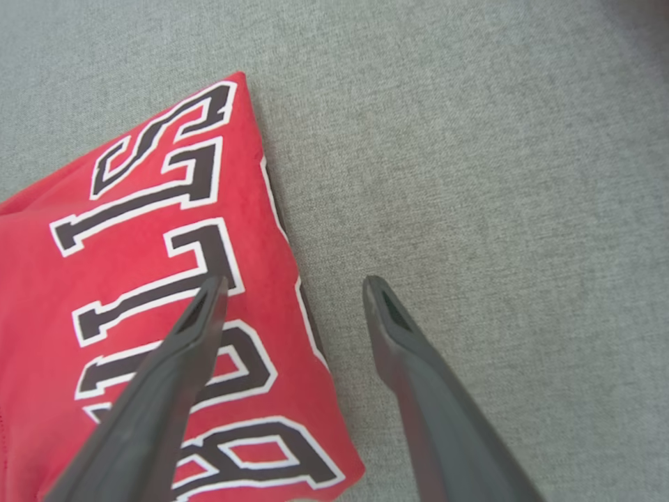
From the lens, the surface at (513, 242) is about 12.2cm away.
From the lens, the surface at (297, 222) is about 13.7cm away.
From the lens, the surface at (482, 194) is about 12.5cm away.
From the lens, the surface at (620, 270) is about 11.7cm away.
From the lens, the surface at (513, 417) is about 12.0cm away.
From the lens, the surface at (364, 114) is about 13.7cm away.
